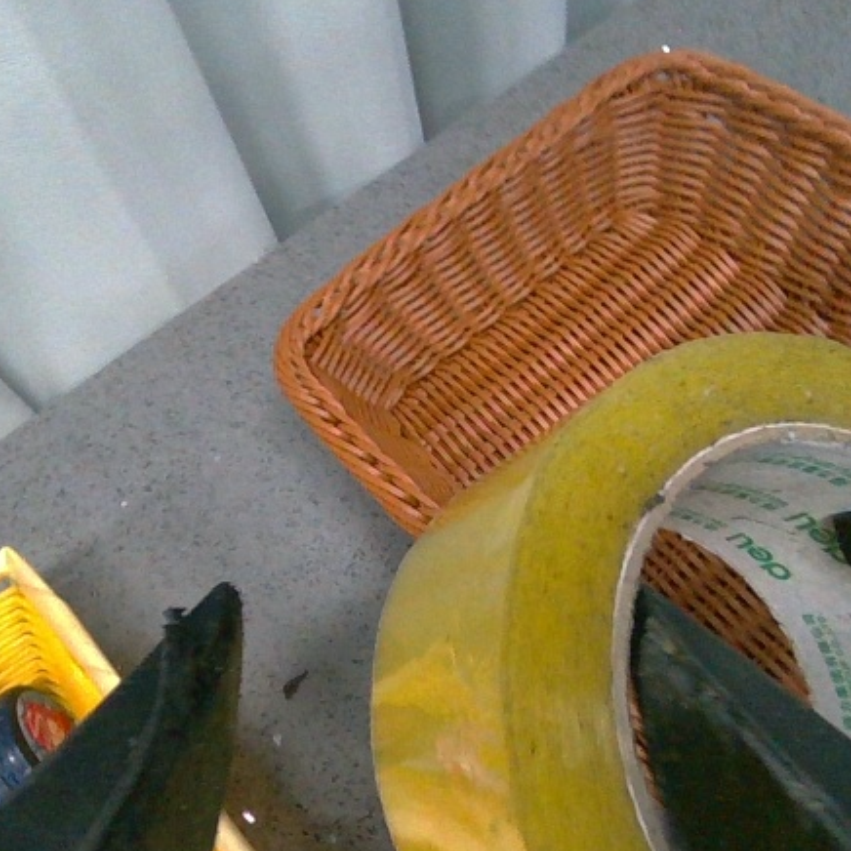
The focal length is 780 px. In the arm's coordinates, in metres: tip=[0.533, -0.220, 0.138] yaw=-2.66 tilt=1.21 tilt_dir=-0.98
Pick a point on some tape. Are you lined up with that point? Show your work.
Tape: at (510, 775)
Going straight down, the gripper lands at: (429, 611)
Gap right in the image ≈ 0.009 m
Gap up in the image ≈ -0.023 m
Image right, in the arm's axes = (cos(yaw), sin(yaw)) = (cos(-2.66), sin(-2.66)) = (-0.886, -0.463)
Image up, in the arm's axes = (-sin(yaw), cos(yaw)) = (0.463, -0.886)
Move = gap right × image right + gap up × image up = 0.009 × (-0.886, -0.463) + (-0.023) × (0.463, -0.886) = (-0.019, 0.016) m
New position = tip + move = (0.533, -0.220) + (-0.019, 0.016) = (0.514, -0.204) m
Length of the move = √((-0.019)² + 0.016²) = 0.025 m
Lined up (within 0.02 m)? 0.025 ≥ 0.02, so no
